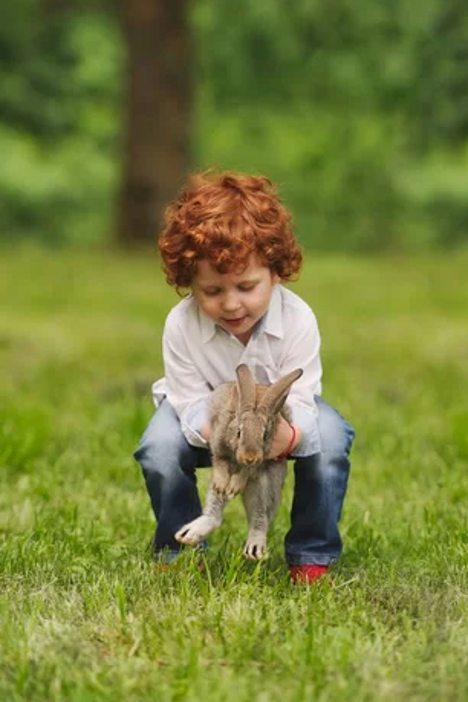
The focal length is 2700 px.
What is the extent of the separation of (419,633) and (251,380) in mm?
929

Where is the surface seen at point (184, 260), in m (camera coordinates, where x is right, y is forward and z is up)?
(-0.14, 7.66, 0.26)

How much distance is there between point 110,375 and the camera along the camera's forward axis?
15.7 metres

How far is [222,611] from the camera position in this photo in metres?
6.80

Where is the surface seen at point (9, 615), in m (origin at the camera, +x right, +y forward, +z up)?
(-0.57, 6.86, -0.67)

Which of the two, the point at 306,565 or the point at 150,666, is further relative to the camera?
the point at 306,565

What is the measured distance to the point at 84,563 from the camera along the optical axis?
8.01 m

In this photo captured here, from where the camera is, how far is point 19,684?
5.94 m

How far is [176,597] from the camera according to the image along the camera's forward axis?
7.06 metres

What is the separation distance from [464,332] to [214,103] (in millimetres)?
36912

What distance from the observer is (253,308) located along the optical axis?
770 cm

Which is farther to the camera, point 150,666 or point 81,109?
point 81,109

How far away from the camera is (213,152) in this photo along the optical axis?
5598 centimetres

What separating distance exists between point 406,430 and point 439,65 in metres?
28.6

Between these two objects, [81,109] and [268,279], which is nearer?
[268,279]

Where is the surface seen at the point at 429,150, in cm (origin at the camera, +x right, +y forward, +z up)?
(303, 4181, 311)

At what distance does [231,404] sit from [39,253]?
86.5 feet

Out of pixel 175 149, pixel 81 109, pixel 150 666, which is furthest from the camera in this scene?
pixel 81 109

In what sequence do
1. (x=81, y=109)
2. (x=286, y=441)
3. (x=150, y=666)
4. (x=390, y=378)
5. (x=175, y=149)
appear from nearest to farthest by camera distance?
(x=150, y=666) → (x=286, y=441) → (x=390, y=378) → (x=175, y=149) → (x=81, y=109)

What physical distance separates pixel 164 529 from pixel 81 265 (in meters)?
21.4

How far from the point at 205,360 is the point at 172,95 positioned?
85.9ft

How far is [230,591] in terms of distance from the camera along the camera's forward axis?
716cm

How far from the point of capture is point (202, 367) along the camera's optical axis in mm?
7979
